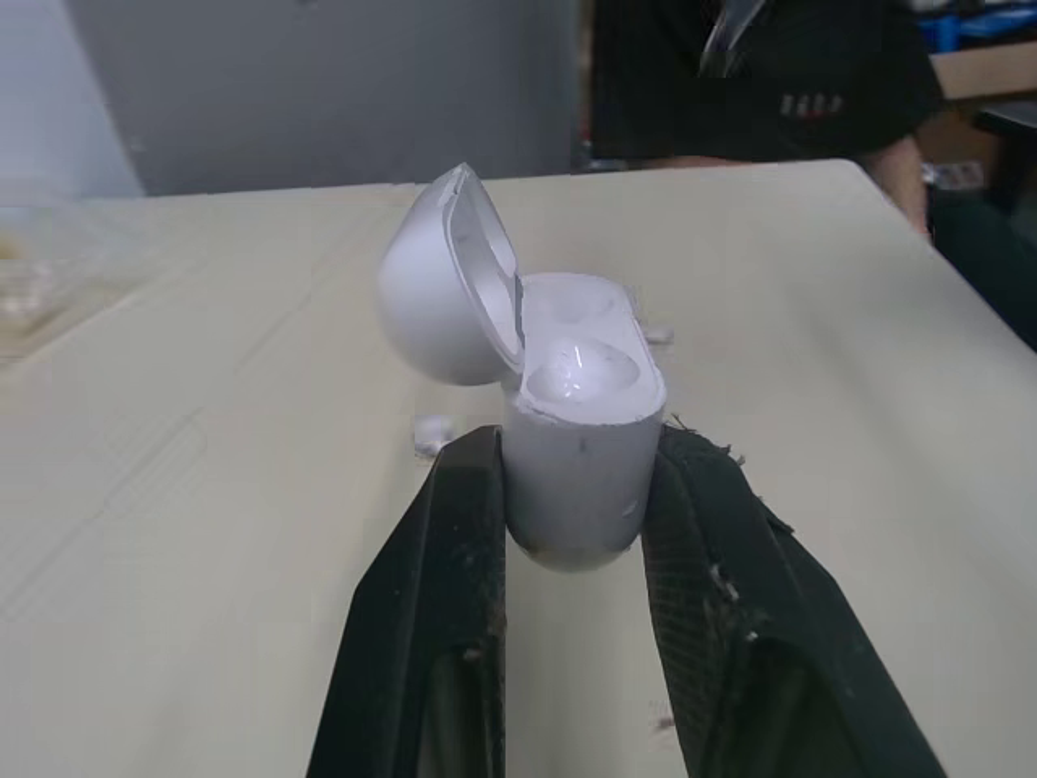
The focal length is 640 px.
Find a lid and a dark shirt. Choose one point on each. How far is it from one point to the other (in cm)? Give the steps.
Lid: pixel (448, 279), depth ≈ 7.5 cm
Dark shirt: pixel (833, 80), depth ≈ 82.2 cm
Gap across the image ≈ 57.9 cm
Depth gap = 82.2 - 7.5 = 74.7 cm
Total distance = √(gap across the image² + depth gap²) = √(57.9² + 74.7²) = 94.5 cm
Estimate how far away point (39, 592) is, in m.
0.230
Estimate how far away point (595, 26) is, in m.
0.822
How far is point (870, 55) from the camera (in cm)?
81.9
